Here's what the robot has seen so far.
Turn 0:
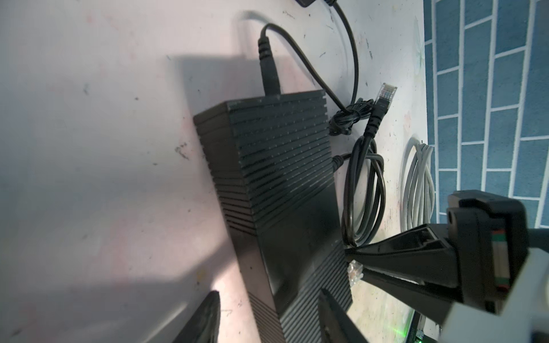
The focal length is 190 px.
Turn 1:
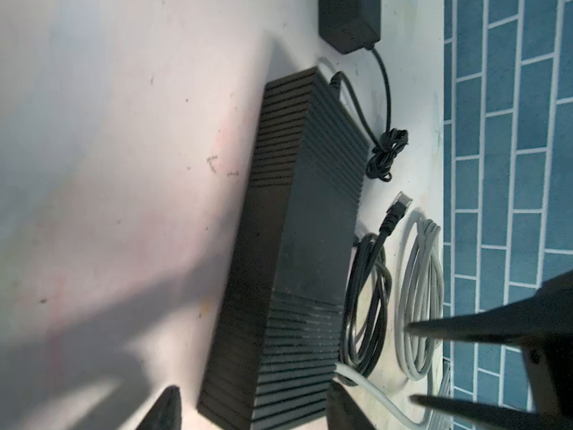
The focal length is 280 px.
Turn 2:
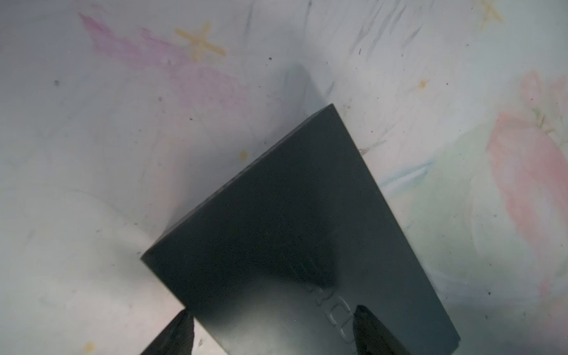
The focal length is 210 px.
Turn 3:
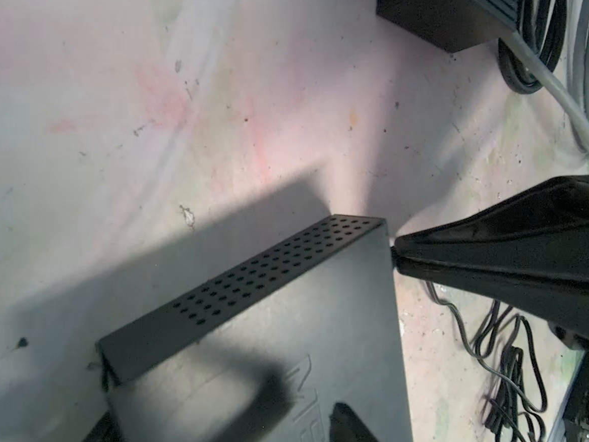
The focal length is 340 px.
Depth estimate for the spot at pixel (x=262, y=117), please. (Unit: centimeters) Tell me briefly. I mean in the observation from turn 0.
Around 8.0 cm.
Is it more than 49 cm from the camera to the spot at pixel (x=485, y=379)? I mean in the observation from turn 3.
no
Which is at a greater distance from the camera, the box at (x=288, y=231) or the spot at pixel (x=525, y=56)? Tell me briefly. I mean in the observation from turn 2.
It's the spot at pixel (x=525, y=56).
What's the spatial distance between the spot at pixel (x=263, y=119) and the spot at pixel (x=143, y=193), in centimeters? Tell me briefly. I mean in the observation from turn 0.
Somewhere around 5.5 cm.
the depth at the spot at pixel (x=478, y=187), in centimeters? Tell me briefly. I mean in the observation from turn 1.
About 56.5 cm from the camera.
